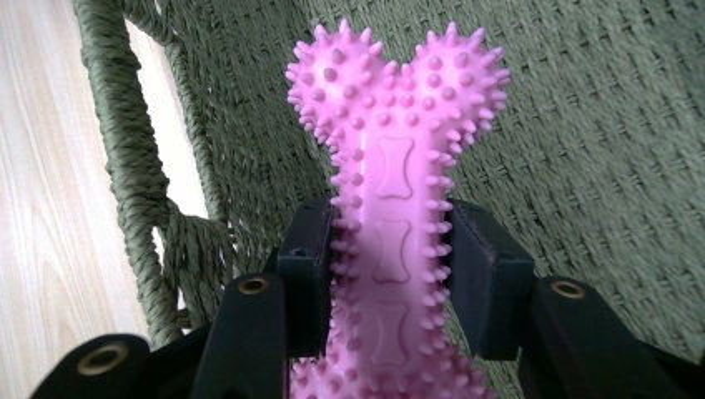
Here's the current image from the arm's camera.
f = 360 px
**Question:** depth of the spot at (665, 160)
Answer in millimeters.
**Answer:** Somewhere near 180 mm.

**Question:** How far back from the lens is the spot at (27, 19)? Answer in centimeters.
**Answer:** About 26.7 cm from the camera.

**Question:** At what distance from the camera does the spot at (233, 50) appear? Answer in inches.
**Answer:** The depth is 8.9 in.

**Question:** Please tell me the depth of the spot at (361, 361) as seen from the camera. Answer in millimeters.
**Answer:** 74 mm, roughly.

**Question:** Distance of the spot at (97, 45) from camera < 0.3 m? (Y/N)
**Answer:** Y

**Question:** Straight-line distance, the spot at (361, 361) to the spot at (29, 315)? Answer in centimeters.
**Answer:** Straight line: 27.9 cm.

